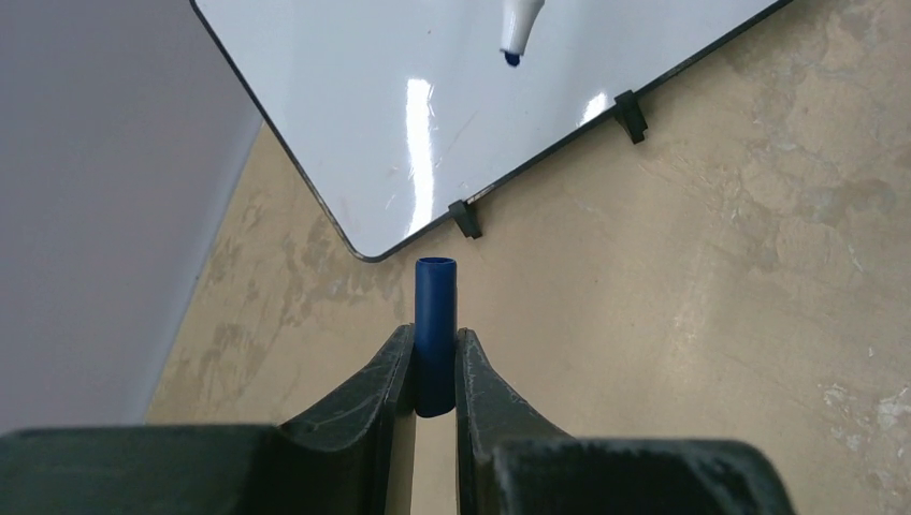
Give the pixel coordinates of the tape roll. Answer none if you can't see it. none
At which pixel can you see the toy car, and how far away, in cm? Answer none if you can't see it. none
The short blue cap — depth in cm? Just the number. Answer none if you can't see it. 12.3
